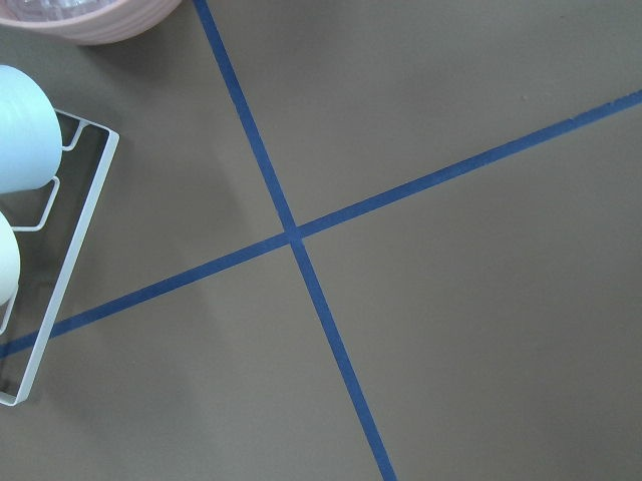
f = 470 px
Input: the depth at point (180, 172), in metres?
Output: 0.369 metres
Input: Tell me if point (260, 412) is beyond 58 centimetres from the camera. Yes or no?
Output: no
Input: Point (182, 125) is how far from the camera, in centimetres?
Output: 37.0 centimetres
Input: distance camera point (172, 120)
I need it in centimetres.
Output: 37.0 centimetres
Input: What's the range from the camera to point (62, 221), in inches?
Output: 14.5 inches
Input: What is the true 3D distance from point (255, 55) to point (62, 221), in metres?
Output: 0.202 metres
